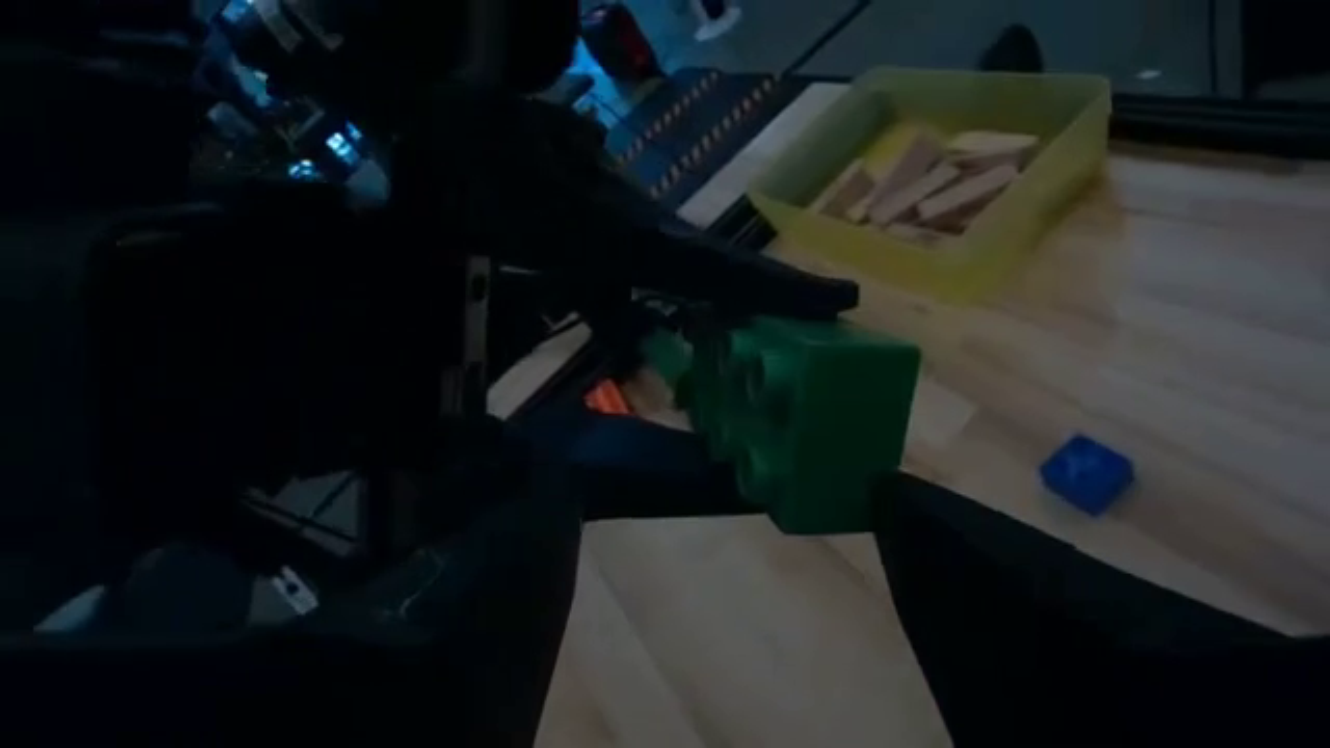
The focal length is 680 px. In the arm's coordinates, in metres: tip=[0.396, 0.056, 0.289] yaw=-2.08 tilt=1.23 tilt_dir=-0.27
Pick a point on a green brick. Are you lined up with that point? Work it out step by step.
Green brick: pixel (801, 416)
Going straight down, the gripper lands at: (763, 518)
Gap right in the picture ~ 0.014 m
Gap up in the picture ~ 0.008 m
Picture right, in the arm's axes = (cos(yaw), sin(yaw)) = (cos(-2.08), sin(-2.08)) = (-0.487, -0.873)
Picture up, in the arm's axes = (-sin(yaw), cos(yaw)) = (0.873, -0.487)
Move = gap right * picture right + gap up * picture up = 0.014 * (-0.487, -0.873) + 0.008 * (0.873, -0.487) = (0.000, -0.016) m
Target = tip + move = (0.396, 0.056) + (0.000, -0.016) = (0.396, 0.040) m
Length of the move = sqrt(0.000**2 + (-0.016)**2) = 0.016 m
Lined up (within 0.02 m)? 0.016 < 0.02, so yes
